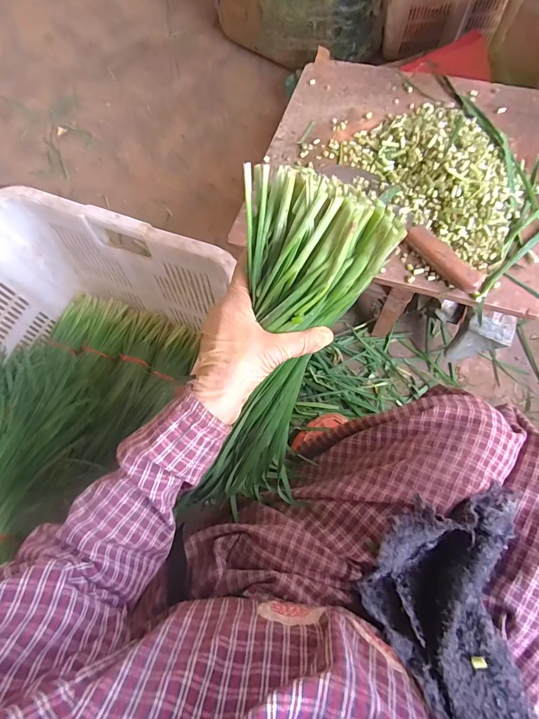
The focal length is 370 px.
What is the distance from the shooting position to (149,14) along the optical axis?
138.5cm

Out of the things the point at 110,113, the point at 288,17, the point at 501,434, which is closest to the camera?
the point at 501,434

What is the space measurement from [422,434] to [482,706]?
0.24m

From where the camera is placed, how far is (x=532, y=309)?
485 mm

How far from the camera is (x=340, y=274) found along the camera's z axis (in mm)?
291

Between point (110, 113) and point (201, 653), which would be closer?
point (201, 653)

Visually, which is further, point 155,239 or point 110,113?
point 110,113

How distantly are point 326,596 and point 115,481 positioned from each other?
235 mm

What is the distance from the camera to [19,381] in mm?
675

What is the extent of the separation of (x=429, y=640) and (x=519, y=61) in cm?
129.2

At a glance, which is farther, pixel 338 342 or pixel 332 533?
pixel 338 342

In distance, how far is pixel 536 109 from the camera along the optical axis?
2.024 feet

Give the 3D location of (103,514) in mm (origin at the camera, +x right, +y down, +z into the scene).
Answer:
(-132, 123, 296)

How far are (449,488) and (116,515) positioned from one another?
312mm

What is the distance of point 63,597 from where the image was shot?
0.797ft

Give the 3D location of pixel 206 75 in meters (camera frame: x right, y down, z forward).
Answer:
(-0.211, -0.953, 1.252)

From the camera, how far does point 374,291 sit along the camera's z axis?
2.479ft

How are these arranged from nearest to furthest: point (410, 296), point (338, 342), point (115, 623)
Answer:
point (115, 623) < point (410, 296) < point (338, 342)

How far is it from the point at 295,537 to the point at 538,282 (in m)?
0.46

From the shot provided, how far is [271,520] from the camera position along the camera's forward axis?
420 mm

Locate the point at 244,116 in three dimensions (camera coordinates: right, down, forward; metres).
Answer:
(-0.078, -0.749, 1.151)

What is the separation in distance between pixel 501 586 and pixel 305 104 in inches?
29.08

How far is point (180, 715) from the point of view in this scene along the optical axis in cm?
18.8
